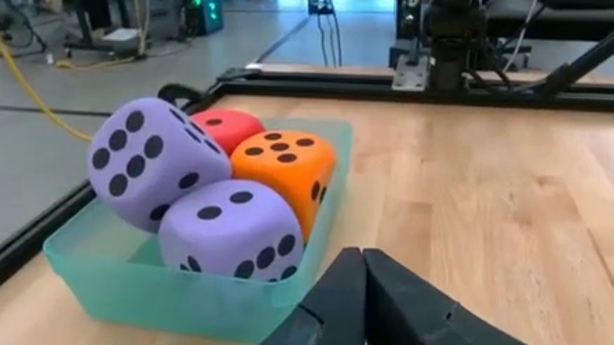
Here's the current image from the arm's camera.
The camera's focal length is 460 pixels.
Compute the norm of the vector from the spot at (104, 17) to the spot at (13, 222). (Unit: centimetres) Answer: 287.1
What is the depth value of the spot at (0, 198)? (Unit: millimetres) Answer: 2129
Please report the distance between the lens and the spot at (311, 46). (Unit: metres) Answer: 3.679
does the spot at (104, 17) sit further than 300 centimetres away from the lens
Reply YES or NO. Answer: YES
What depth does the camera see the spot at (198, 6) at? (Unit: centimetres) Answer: 429.1
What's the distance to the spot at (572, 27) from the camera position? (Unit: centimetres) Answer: 91.7
